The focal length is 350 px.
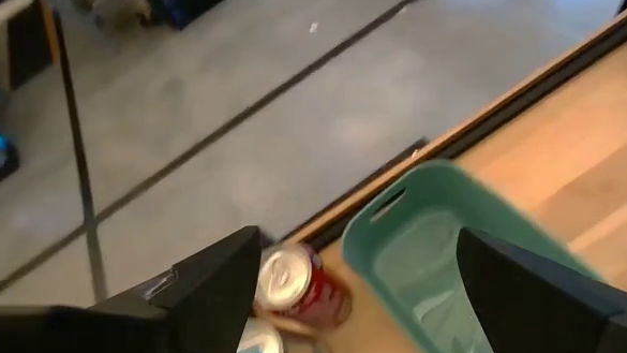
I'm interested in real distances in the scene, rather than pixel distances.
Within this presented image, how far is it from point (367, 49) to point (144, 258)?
150.5 centimetres

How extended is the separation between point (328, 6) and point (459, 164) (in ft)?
6.486

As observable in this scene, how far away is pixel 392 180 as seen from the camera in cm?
43.4

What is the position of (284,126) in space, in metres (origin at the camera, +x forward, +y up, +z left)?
(1.744, 0.251, 0.144)

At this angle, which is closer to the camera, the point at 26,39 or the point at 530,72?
the point at 530,72

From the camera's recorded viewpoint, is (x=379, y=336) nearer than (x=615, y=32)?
Yes

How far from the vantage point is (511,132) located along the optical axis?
0.416 meters

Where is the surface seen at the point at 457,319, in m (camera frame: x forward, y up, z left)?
(0.338, -0.142, -0.143)

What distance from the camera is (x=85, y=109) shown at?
95.44 inches

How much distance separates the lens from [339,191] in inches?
56.98

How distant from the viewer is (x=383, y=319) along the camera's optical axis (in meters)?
0.364

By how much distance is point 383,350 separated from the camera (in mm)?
350

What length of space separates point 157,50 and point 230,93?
91.2cm

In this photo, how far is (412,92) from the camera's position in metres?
1.578

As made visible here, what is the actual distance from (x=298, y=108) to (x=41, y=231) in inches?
63.42

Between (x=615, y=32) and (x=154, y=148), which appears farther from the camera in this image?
(x=154, y=148)

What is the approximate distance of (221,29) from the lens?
237.2cm

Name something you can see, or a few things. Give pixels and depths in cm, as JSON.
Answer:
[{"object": "red soda can", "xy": [294, 285], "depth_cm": 30.2}, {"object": "teal bin", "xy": [445, 278], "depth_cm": 36.0}, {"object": "silver can", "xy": [255, 352], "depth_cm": 27.0}]
